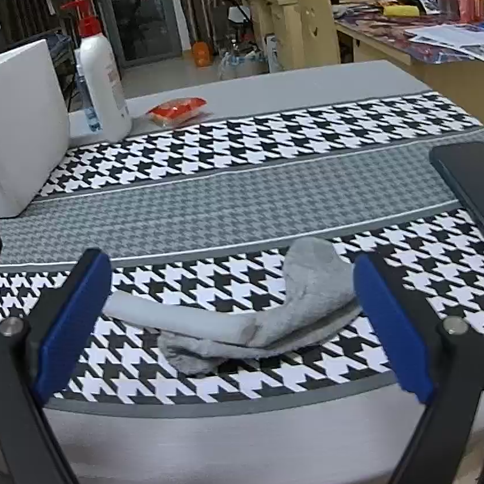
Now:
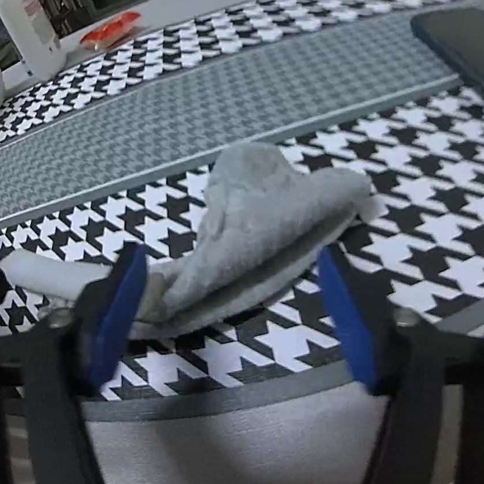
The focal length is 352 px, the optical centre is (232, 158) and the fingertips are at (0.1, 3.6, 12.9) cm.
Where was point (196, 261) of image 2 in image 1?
[289, 311]
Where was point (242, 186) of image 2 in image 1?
[313, 267]
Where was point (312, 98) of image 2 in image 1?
[353, 208]
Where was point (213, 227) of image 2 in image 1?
[298, 292]
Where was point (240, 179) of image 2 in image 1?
[311, 263]
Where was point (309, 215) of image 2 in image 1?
[355, 290]
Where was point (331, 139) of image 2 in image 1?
[364, 241]
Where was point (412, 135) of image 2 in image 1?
[419, 243]
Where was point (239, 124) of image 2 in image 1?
[299, 221]
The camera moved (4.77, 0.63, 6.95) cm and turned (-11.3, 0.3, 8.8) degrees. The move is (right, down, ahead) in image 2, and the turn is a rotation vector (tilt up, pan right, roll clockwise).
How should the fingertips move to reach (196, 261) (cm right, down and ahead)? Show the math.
Match in image 1: (289, 311)
Lens distortion: too large to triangulate
Depth: about 11.7 cm
Right of the camera = (x - centre x) * depth / focal length = (196 - 232) * 11.7 / 352 = -1.2 cm
Down from the camera = (y - centre y) * depth / focal length = (261 - 158) * 11.7 / 352 = 3.4 cm
From the fingertips = (right, down, depth) - fingertips = (-1.2, 3.4, 11.7) - (0.1, 3.6, 12.9) = (-1.3, -0.2, -1.2) cm
Between the fingers? yes
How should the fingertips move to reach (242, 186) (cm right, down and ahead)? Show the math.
Match in image 1: (313, 267)
Lens distortion: too large to triangulate
Depth: about 13.9 cm
Right of the camera = (x - centre x) * depth / focal length = (242 - 232) * 13.9 / 352 = 0.4 cm
Down from the camera = (y - centre y) * depth / focal length = (186 - 158) * 13.9 / 352 = 1.1 cm
From the fingertips = (right, down, depth) - fingertips = (0.4, 1.1, 13.9) - (0.1, 3.6, 12.9) = (0.3, -2.5, 1.0) cm
Between the fingers? no
